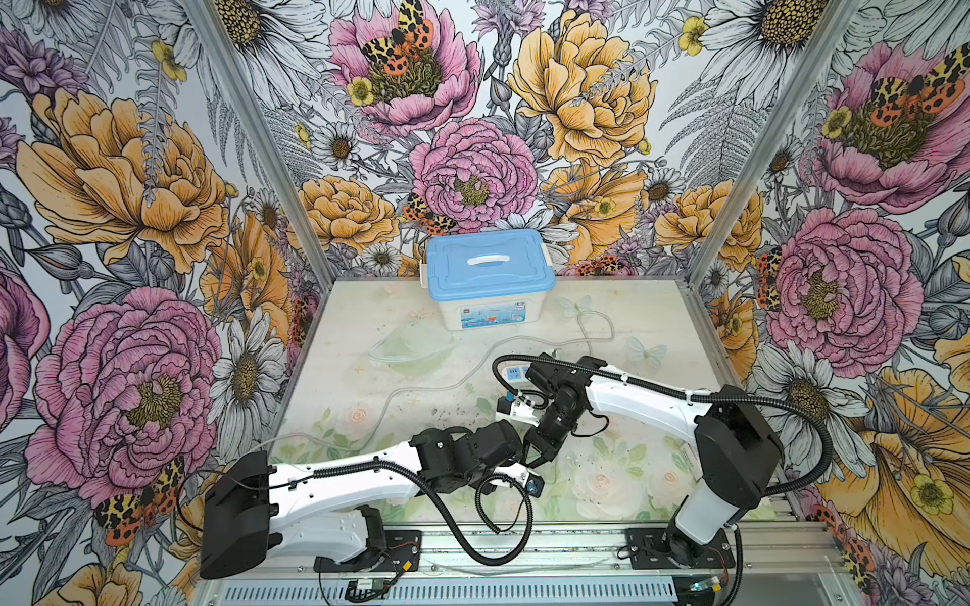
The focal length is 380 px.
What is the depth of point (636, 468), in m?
0.864
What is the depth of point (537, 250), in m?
1.074
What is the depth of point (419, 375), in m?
1.014
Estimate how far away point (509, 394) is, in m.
0.758
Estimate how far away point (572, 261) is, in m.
1.239
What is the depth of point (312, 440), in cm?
89.7
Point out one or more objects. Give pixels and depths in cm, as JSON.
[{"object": "white blue-lid storage box", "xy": [478, 279], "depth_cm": 99.9}]
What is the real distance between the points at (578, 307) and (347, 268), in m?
0.754
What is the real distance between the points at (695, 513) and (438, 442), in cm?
41.9
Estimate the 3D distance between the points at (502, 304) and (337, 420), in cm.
50.5
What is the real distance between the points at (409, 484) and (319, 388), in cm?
59.1
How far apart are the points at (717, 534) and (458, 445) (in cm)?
44.2
